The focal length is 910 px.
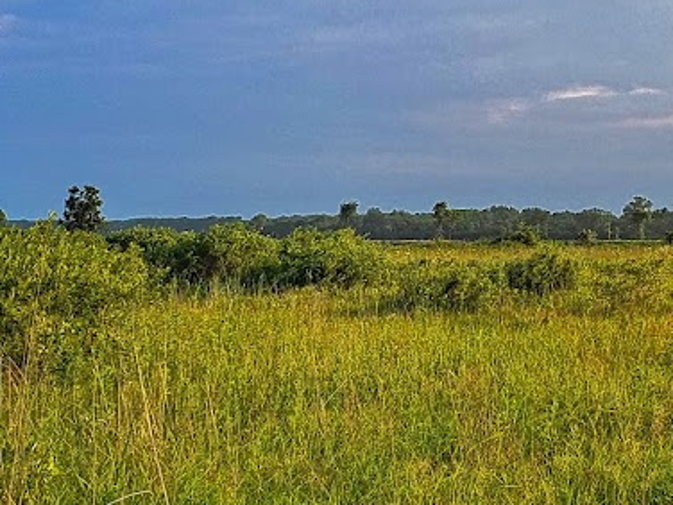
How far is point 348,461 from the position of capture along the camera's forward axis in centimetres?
529

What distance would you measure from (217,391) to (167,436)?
163cm

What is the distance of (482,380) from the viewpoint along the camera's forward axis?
7.35 meters

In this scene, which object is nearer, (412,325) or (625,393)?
(625,393)

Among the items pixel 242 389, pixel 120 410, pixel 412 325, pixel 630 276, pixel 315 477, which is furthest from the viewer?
pixel 630 276

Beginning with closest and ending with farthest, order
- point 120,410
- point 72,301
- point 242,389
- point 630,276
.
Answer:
point 120,410 → point 242,389 → point 72,301 → point 630,276

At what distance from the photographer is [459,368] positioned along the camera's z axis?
26.2ft

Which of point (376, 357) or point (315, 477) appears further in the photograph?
point (376, 357)

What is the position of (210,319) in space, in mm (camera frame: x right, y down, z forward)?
(-1395, 774, 10516)

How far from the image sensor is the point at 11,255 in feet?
28.0

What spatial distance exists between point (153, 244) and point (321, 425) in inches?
577

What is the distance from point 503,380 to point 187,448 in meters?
2.93

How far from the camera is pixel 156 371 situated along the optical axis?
7.52 metres

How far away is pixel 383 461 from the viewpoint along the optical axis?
17.3ft

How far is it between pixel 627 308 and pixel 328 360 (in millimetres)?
6469

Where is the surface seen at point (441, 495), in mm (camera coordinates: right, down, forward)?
(547, 1251, 4640)

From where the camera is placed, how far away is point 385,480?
4.84 meters

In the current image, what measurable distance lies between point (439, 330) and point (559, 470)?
17.2 ft

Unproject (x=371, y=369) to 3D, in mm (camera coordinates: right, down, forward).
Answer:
(318, 1012, 7806)

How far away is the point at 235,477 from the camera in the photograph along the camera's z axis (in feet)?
15.7

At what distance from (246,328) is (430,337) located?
2.01m

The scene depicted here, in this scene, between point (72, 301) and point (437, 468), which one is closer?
point (437, 468)

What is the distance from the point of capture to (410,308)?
1285cm
